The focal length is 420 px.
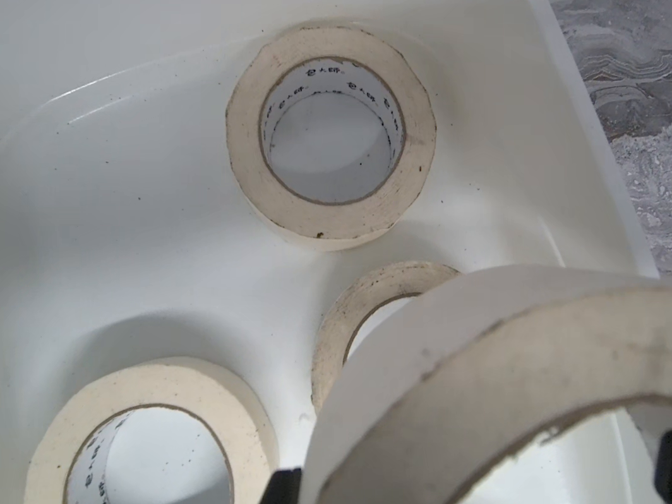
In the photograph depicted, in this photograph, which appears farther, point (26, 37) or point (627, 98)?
point (627, 98)

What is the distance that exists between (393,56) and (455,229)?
0.339ft

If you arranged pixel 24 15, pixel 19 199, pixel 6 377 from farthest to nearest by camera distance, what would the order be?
pixel 19 199 → pixel 6 377 → pixel 24 15

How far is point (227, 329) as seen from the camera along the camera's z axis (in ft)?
0.83

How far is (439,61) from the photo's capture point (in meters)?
0.27

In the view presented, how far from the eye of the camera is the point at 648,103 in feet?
0.89

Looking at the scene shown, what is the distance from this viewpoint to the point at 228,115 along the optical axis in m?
0.24

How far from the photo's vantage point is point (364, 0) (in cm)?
25.2

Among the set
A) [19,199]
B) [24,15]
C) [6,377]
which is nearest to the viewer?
[24,15]

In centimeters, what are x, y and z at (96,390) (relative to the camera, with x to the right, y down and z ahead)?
(-11.7, 6.4, 21.4)

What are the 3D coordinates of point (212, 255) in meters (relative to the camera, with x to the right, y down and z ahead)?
(-0.074, 0.002, 0.260)

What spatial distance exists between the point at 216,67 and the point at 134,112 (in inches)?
2.26

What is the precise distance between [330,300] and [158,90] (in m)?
0.16

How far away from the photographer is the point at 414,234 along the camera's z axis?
10.42 inches

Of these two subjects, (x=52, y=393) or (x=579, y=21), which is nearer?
(x=52, y=393)

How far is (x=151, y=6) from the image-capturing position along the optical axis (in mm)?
230

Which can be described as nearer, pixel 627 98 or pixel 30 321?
pixel 30 321

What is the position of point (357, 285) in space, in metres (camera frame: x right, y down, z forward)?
(0.012, 0.017, 0.228)

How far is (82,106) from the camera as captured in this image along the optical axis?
265 millimetres

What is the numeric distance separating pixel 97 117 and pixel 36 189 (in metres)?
0.05

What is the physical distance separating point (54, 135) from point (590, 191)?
0.977 ft

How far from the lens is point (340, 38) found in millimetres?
247

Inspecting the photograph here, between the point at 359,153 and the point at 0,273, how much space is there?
21.8 centimetres
